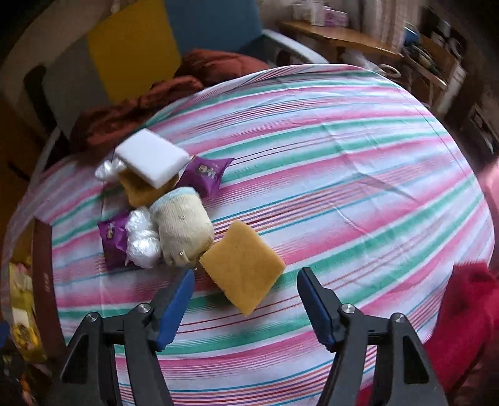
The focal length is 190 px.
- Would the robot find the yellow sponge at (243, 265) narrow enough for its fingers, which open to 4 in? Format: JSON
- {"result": true}
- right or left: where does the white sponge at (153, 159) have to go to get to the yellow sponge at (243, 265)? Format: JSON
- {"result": "right"}
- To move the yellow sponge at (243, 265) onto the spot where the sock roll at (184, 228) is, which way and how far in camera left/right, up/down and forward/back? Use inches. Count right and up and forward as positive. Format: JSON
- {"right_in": -2.1, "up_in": 1.2, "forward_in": 0.5}
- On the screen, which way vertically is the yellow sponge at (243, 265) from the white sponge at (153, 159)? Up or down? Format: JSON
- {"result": "down"}
